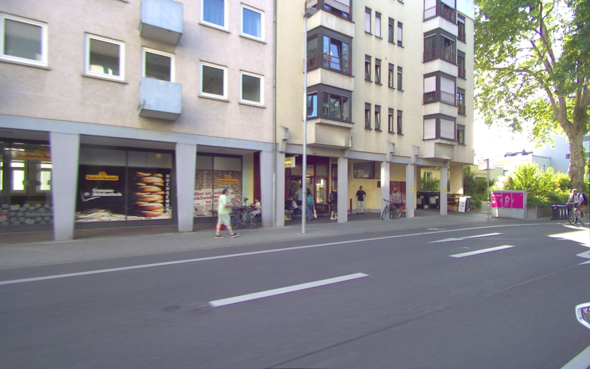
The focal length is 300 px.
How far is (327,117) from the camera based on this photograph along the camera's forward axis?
14.4 meters

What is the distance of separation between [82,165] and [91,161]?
348 millimetres

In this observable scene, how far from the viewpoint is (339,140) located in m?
15.2

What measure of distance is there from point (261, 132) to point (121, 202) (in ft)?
22.3

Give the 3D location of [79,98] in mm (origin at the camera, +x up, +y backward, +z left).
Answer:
(2814, -10007, 7210)

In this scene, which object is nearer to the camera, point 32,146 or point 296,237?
point 296,237

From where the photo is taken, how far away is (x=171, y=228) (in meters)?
11.8

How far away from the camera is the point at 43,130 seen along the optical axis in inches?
411

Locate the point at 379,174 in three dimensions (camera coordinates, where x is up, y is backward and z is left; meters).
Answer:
(0.68, -18.12, -4.93)

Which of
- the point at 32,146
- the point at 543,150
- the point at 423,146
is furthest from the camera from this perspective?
the point at 543,150

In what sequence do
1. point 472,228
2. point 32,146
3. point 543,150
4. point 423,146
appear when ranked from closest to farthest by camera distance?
point 472,228, point 32,146, point 423,146, point 543,150

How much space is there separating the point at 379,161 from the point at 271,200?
773 cm

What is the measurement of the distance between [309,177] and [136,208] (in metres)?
11.1

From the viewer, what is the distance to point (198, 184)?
15.1 metres

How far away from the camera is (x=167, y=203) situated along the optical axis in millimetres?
14277

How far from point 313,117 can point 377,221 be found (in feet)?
19.1

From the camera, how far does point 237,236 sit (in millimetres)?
10650

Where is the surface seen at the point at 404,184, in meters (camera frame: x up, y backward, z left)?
(0.10, -19.42, -6.87)

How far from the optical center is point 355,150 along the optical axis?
55.1 ft

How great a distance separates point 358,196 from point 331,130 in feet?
22.3

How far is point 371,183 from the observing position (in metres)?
21.2

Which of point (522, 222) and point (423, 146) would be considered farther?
point (423, 146)

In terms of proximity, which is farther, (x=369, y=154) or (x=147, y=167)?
(x=369, y=154)
